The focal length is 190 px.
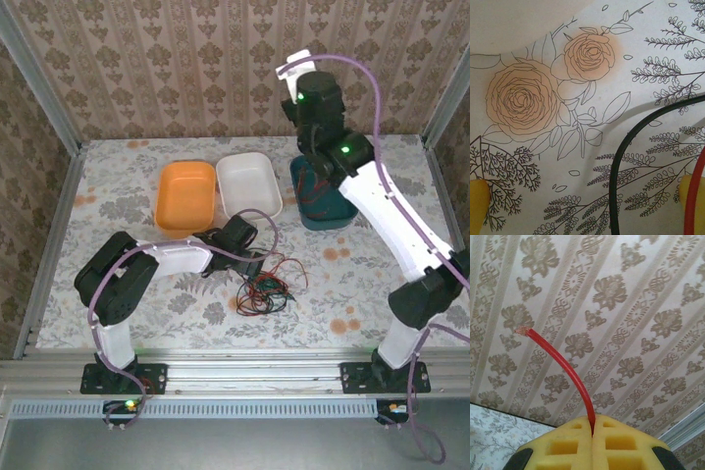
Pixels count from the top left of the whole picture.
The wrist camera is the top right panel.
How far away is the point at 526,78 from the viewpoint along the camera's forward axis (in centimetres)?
9.9

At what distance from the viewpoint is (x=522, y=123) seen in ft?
0.32

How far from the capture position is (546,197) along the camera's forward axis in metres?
0.09

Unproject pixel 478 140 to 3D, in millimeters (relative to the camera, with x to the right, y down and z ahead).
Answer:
(-56, 12, 96)

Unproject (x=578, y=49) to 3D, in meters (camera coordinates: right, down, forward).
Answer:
(-0.005, -0.036, 0.100)

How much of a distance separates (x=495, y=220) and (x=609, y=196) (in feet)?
0.19

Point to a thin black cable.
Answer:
[617,161]

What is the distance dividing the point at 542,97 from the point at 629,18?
0.204 ft

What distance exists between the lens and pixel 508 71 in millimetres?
99

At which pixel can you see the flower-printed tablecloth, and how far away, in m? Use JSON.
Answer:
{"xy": [529, 97], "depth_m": 0.098}

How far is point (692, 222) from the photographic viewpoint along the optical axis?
0.09 meters

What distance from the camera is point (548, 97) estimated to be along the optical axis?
3.86 inches

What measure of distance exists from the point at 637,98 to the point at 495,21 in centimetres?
8.5

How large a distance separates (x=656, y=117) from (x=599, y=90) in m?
0.03

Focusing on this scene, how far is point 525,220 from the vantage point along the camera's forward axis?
0.09 metres

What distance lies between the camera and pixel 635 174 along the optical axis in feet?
0.32
